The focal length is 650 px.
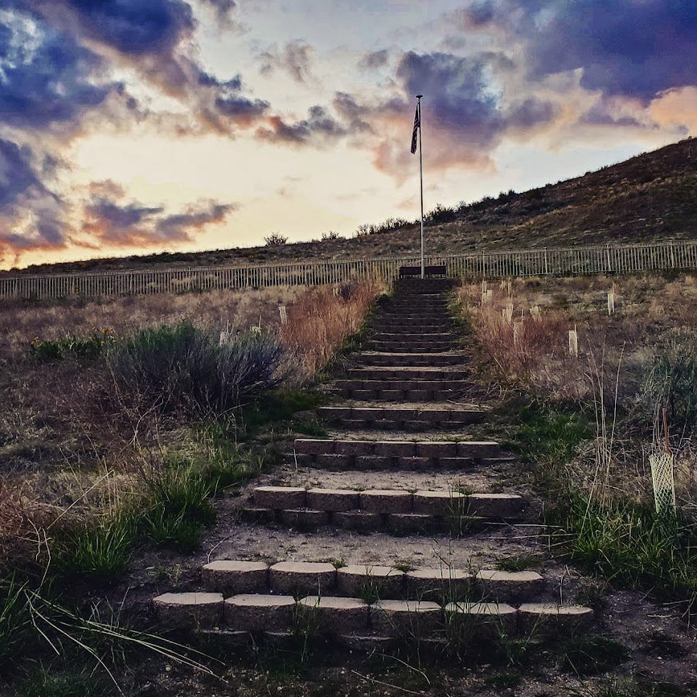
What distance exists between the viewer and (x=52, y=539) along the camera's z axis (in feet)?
12.6

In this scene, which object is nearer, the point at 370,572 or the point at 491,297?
the point at 370,572

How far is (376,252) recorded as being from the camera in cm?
3562

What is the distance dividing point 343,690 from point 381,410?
4874mm

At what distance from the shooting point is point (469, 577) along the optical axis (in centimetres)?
368

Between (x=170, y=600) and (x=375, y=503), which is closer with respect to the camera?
(x=170, y=600)

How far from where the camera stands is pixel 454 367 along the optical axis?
33.0 ft

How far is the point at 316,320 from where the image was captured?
12.3 m

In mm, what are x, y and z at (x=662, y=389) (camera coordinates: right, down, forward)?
(2921, 379, 5956)

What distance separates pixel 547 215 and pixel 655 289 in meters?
22.1

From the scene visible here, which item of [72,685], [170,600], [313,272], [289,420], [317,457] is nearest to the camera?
[72,685]

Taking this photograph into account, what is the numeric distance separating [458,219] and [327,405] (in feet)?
126

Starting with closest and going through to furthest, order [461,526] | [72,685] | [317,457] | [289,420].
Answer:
1. [72,685]
2. [461,526]
3. [317,457]
4. [289,420]

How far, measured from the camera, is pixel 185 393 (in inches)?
293

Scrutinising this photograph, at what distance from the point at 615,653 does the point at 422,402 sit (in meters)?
5.63

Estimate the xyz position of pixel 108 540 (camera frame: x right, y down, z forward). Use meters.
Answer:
(-1.47, 1.17, 4.04)

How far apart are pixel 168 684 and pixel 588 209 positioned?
38.9 meters

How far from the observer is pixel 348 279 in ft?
79.6

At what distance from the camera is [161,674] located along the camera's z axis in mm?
3092

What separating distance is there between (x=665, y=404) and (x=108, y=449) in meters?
5.08

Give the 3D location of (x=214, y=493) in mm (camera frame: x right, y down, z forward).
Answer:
(-1063, 1145, 5205)

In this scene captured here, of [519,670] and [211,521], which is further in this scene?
[211,521]

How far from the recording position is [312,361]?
9850mm
